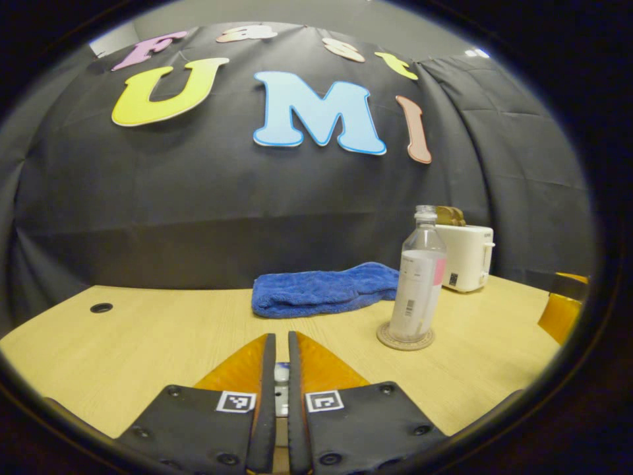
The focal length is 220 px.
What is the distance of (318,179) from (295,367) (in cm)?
51.6

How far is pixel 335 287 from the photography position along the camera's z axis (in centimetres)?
48.0

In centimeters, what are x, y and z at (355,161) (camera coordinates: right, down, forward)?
(11.8, -24.4, 56.6)

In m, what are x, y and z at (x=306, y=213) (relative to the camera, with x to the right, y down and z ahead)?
(-0.025, -0.071, 0.541)

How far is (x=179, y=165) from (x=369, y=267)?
61.4cm

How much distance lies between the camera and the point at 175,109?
1.219ft

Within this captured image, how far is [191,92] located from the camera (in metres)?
0.383

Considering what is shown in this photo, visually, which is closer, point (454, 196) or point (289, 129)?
point (289, 129)

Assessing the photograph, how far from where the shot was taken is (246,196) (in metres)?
0.489

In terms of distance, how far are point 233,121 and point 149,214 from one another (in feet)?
1.177

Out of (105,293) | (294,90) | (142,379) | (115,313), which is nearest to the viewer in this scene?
(142,379)

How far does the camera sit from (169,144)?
0.401m

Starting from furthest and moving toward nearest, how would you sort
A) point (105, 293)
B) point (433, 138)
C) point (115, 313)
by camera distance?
point (433, 138) → point (105, 293) → point (115, 313)

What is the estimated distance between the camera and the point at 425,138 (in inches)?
25.52

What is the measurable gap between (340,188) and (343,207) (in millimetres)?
60

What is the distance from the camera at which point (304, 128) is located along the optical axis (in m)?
0.512

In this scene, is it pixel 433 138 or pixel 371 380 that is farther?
pixel 433 138

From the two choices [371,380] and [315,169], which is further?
[315,169]

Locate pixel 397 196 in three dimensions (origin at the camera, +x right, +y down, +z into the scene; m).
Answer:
(0.260, -0.146, 0.623)

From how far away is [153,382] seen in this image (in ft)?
0.452

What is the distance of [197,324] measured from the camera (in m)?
0.319

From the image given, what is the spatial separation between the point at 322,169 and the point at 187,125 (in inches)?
15.64

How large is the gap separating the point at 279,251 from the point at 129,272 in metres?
0.447
